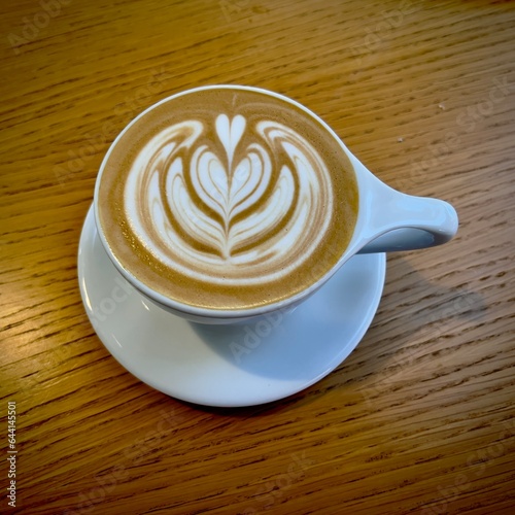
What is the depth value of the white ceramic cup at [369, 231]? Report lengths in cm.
approx. 29.4 cm
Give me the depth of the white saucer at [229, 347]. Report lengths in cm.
approx. 31.6 cm
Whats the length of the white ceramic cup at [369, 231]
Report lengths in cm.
approx. 13.5 cm
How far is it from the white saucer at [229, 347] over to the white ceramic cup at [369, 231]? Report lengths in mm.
approx. 78 mm
